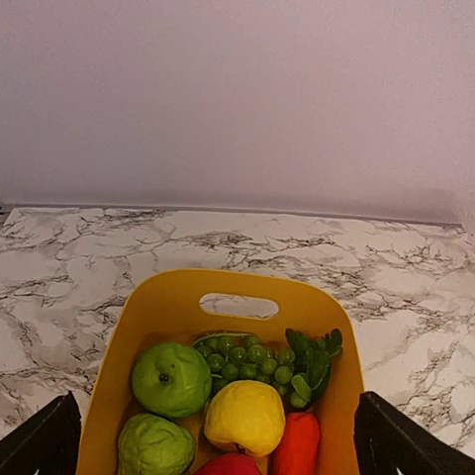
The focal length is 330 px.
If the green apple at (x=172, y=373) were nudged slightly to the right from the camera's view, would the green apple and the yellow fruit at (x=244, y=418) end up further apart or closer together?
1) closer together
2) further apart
1
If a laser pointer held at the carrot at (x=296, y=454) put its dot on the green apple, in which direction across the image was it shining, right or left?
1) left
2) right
1
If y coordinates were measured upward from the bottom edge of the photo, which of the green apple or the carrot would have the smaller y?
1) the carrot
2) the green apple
1
